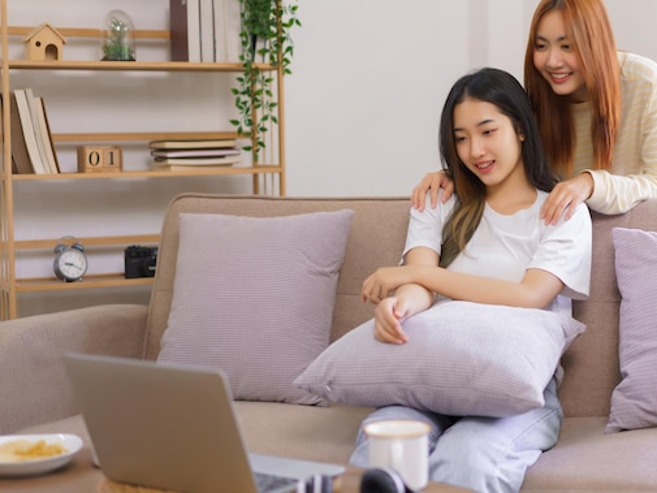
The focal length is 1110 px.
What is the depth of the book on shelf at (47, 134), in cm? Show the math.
Endpoints: (38, 98), (55, 173)
Actual size ≈ 25.0 cm
Apparent size = sqrt((55 - 38)^2 + (173 - 98)^2) = 77 px
Depth = focal length * actual size / apparent size = 1110 * 25.0 / 77 = 360.4 cm
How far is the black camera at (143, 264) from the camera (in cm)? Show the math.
Endpoints: (123, 261), (157, 261)
Actual size ≈ 11.1 cm
Apparent size = 157 - 123 = 34 px
Depth = focal length * actual size / apparent size = 1110 * 11.1 / 34 = 362.4 cm
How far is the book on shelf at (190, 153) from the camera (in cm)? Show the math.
Endpoints: (150, 154), (240, 152)
Actual size ≈ 30.5 cm
Apparent size = sqrt((240 - 150)^2 + (154 - 152)^2) = 90 px
Depth = focal length * actual size / apparent size = 1110 * 30.5 / 90 = 376.2 cm
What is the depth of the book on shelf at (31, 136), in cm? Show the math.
Endpoints: (16, 89), (39, 174)
Actual size ≈ 28.1 cm
Apparent size = sqrt((39 - 16)^2 + (174 - 89)^2) = 88 px
Depth = focal length * actual size / apparent size = 1110 * 28.1 / 88 = 354.4 cm
